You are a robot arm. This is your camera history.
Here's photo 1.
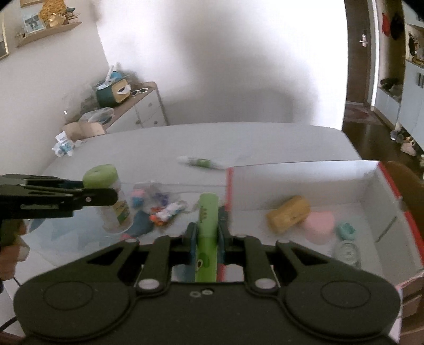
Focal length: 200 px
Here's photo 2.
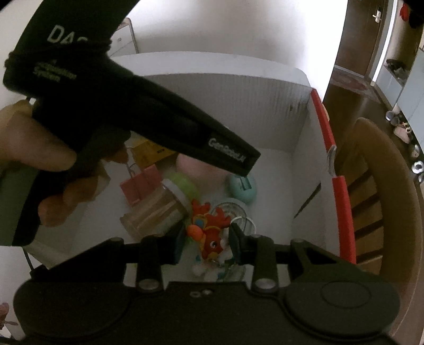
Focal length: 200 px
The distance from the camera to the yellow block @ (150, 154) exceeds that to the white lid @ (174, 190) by 4.2 cm.
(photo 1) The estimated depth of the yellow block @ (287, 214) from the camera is 28.1 cm.
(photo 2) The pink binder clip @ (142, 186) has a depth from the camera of 21.0 cm.
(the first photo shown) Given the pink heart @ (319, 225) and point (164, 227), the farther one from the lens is point (164, 227).
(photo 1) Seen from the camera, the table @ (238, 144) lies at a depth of 49.9 cm.
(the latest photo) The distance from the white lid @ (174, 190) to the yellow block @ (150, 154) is 6.8 cm.
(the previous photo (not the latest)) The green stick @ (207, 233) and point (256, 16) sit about 112.9 cm from each other.
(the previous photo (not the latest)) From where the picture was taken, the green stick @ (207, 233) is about 12.1 cm away.
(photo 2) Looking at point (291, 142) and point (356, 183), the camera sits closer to point (291, 142).
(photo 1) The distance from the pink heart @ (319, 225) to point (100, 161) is 64.3 cm.
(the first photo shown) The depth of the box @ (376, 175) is 23.9 cm.
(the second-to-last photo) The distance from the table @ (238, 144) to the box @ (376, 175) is 34.0 cm.
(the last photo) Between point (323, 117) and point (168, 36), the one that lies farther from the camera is point (168, 36).
